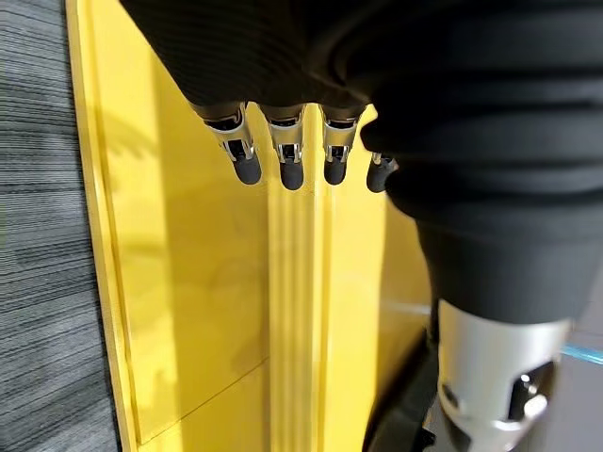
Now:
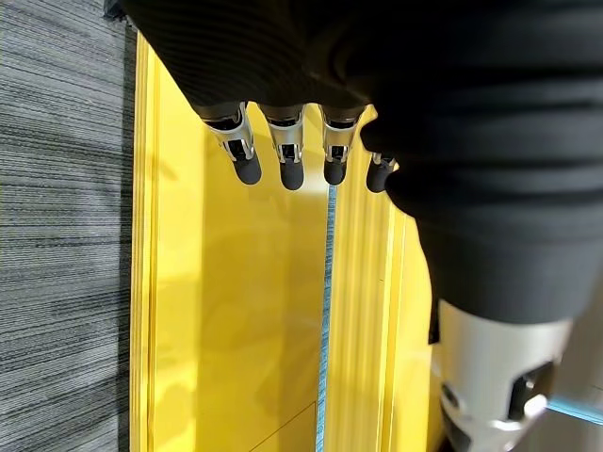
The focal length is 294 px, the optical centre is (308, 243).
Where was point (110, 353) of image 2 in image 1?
[87, 300]
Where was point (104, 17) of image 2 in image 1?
out of view
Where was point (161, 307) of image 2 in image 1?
[123, 249]
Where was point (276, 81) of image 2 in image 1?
on the gripper
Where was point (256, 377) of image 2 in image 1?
[234, 316]
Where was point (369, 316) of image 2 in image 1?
[300, 232]
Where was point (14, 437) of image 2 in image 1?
out of view
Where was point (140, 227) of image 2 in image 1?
[88, 166]
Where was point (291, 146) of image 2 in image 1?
on the gripper
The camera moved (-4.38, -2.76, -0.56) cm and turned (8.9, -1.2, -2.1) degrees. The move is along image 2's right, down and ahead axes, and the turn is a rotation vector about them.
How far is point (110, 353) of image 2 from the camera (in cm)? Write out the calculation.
Same point in image 1: (87, 300)
Lens distortion: small
With the camera's turn undone = (87, 300) rotated by (-8.9, 1.2, 2.1) degrees = (85, 340)
Disparity in x = 85 - 110 = -25 px
Pixels from centre = 85 - 308 = -223 px
Depth = (focal length · move right - pixels from centre · move ahead) / disparity = (294 · (-4.38) - (-223) · (-0.56)) / (-25) = (-1287.72 - 124.88) / (-25) = -1412.6 / (-25) = 56.5 cm
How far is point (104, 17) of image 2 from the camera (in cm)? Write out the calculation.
Same point in image 1: out of view, so can't triangulate
Depth by eye ≈ 52.5 cm
